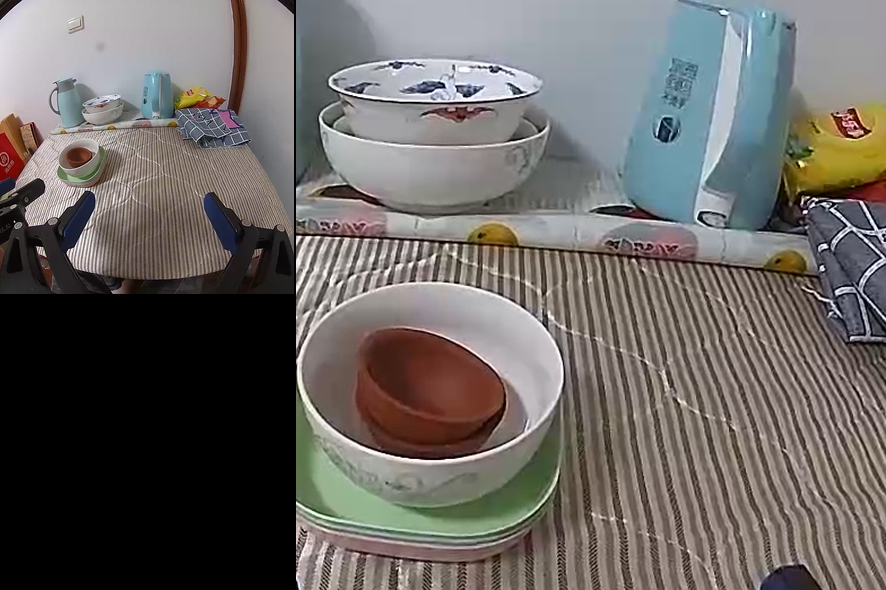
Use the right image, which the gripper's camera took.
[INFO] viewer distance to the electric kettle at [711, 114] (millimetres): 561
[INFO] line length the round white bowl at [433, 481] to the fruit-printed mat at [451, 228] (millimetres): 294
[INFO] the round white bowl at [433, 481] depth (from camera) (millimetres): 272
